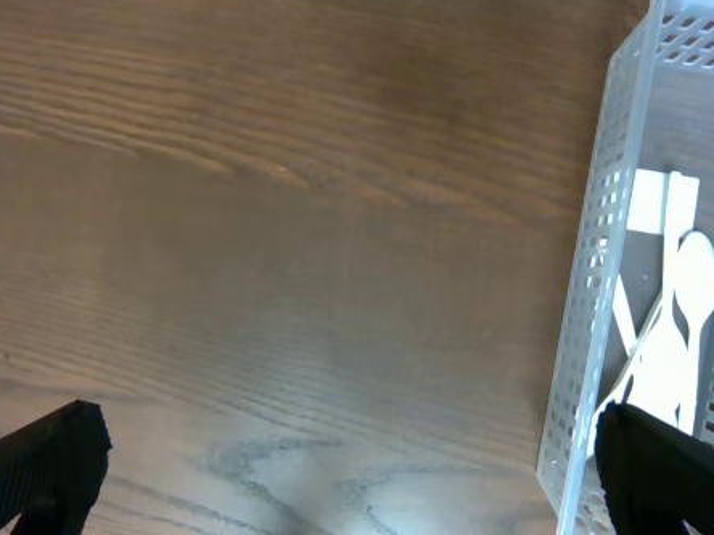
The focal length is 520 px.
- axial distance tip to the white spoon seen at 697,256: 0.258 meters
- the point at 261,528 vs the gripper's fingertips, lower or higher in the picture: Lower
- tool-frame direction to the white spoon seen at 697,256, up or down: Down
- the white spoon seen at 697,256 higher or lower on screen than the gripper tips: Higher
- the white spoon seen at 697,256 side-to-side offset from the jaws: Right: 0.252 meters
